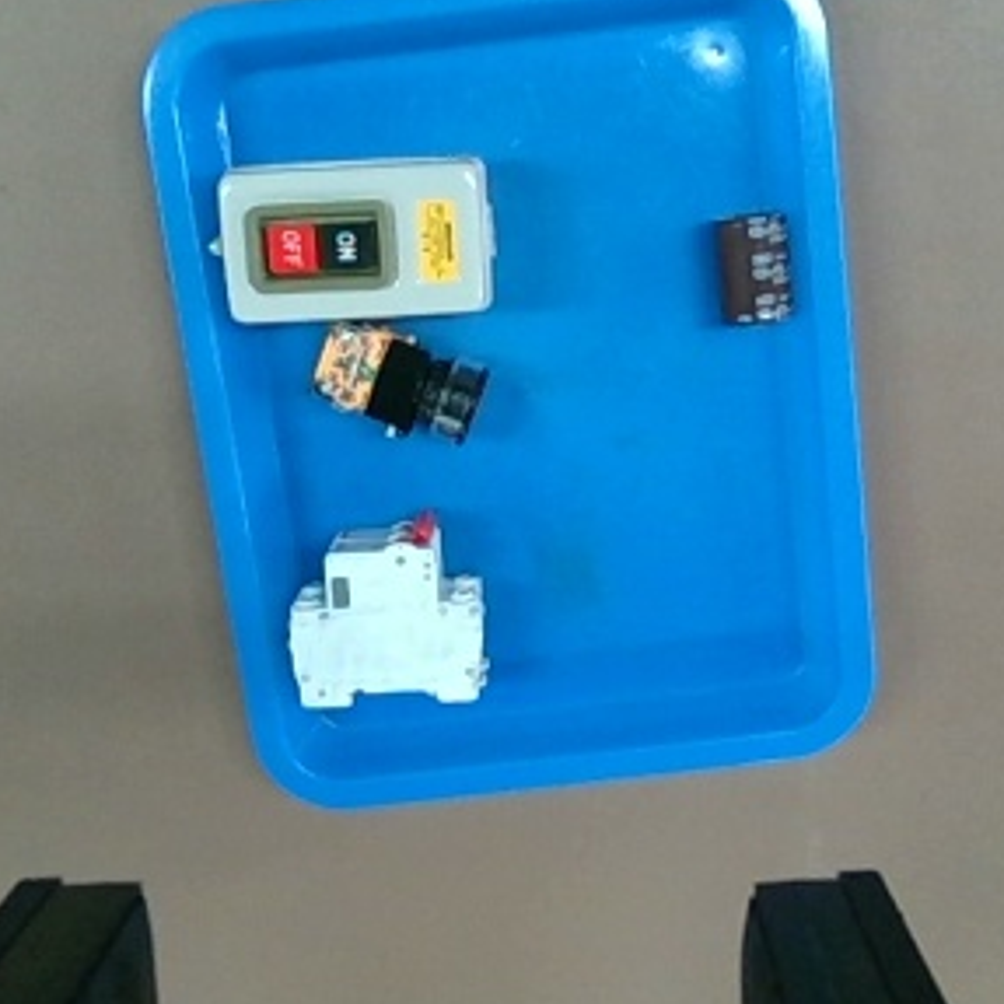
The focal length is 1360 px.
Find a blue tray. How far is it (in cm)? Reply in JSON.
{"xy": [652, 502], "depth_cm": 58.3}
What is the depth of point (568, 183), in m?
0.55
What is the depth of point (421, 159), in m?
0.51
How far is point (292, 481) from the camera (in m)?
0.58
